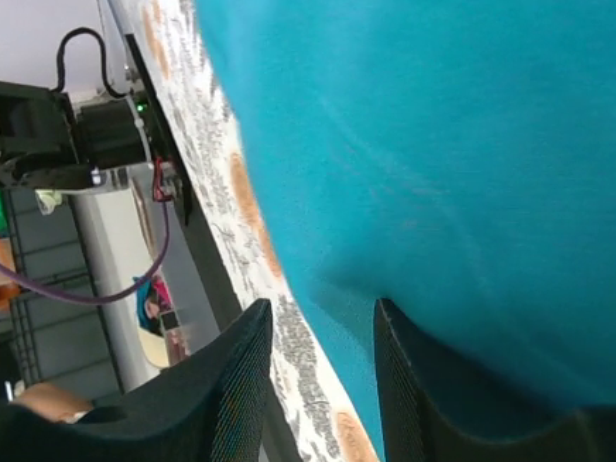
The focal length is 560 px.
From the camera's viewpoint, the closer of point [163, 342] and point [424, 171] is point [424, 171].
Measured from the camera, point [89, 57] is 0.82 m away.
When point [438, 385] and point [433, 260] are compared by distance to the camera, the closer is point [438, 385].
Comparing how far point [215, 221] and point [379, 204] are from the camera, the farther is point [215, 221].
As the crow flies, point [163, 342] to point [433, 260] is 2.23 m.
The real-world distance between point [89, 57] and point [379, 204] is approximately 0.79 m.
